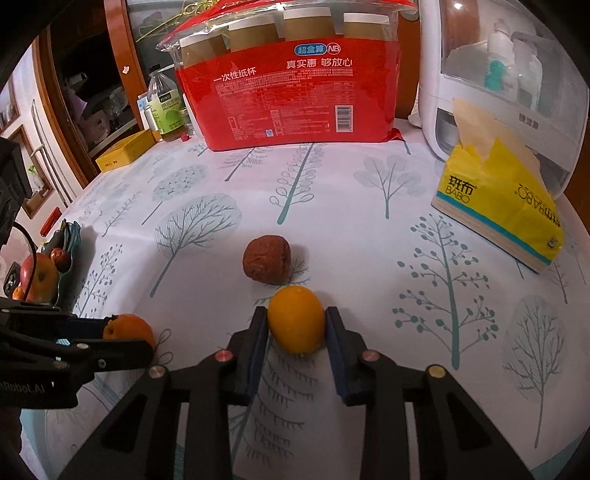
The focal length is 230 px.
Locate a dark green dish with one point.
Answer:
(72, 236)

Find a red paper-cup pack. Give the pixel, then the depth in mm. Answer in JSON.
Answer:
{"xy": [295, 99], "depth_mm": 224}

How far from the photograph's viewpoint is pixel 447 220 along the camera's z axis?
16.7 cm

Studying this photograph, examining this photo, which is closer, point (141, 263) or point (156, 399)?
point (156, 399)

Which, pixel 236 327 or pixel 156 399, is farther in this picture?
pixel 236 327

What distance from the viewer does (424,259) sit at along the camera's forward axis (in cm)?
14.7

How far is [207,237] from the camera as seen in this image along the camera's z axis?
0.187 meters

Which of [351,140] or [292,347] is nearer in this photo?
[292,347]

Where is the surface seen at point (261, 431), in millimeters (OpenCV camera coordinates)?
(-19, 95, 92)

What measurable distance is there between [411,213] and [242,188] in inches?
6.68

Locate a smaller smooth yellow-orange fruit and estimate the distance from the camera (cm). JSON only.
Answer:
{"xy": [297, 321], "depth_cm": 10.3}

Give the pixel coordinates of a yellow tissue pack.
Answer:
[497, 206]

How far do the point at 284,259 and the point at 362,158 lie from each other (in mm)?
180

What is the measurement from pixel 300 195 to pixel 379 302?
4.85 inches

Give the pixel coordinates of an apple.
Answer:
(38,277)

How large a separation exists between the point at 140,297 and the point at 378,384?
184 mm

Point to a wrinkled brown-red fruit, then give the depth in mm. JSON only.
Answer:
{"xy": [266, 264], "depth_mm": 131}

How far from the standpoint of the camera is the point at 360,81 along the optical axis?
19.4cm

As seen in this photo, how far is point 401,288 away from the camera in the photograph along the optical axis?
0.444 feet

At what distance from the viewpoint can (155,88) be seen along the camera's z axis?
31.7cm

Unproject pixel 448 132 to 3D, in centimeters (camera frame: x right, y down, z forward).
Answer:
(18.0, -14.4, 19.2)

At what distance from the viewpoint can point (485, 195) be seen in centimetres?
12.8

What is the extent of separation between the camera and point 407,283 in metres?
0.137
